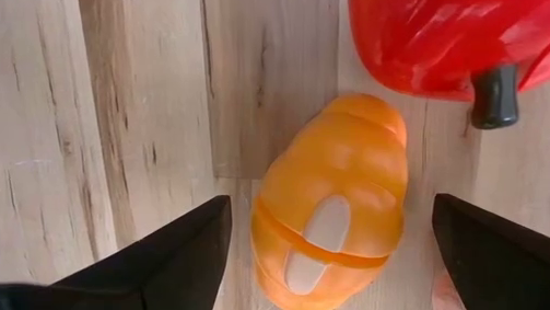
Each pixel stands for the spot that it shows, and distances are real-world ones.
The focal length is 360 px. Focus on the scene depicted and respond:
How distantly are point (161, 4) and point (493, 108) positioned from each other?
0.336 feet

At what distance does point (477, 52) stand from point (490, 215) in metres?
0.045

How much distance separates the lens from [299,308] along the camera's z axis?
10.3cm

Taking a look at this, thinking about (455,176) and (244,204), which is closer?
(455,176)

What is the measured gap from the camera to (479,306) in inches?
3.16

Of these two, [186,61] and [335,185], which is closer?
[335,185]

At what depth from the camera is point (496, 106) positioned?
6.3cm

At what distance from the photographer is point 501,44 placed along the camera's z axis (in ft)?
0.189

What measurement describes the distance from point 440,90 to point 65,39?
4.93 inches

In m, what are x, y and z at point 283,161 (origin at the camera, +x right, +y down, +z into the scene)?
(0.003, 0.002, 0.099)

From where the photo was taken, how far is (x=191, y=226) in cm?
8.4

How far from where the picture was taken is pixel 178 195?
5.32 inches

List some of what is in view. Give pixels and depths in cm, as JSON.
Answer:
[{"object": "glossy red toy pepper", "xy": [471, 16], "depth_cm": 5.5}, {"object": "orange toy vegetable", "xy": [329, 205], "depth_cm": 8.7}]

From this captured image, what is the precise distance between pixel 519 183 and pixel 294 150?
0.233 feet

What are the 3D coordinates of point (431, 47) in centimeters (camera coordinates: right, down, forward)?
(2.8, -1.9, 6.2)

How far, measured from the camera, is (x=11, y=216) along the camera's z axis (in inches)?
6.23

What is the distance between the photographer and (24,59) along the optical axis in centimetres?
13.5

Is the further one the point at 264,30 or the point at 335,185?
the point at 264,30
